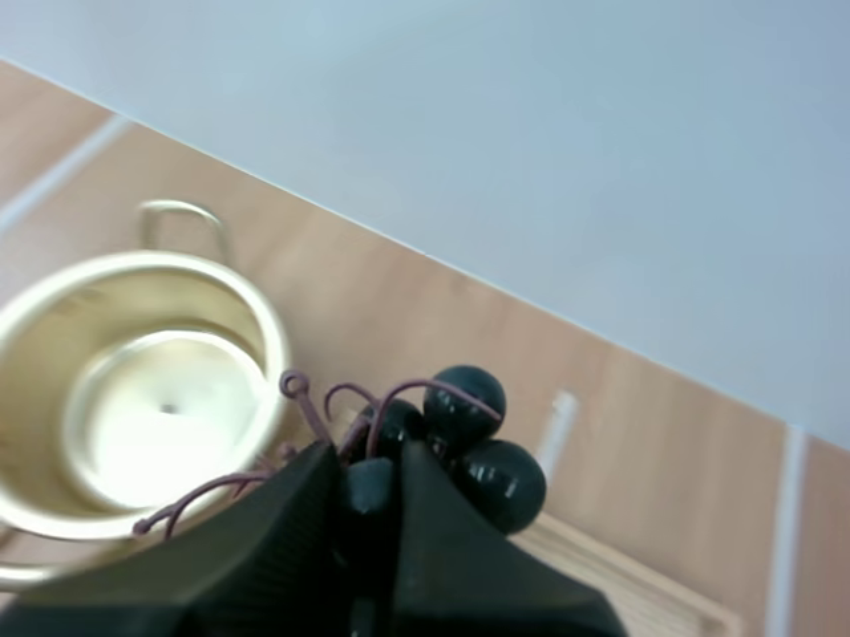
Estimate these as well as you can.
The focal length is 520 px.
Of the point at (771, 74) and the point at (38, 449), the point at (38, 449) is lower.
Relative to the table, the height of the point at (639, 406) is 0 cm.
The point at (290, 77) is 13 cm above the table.
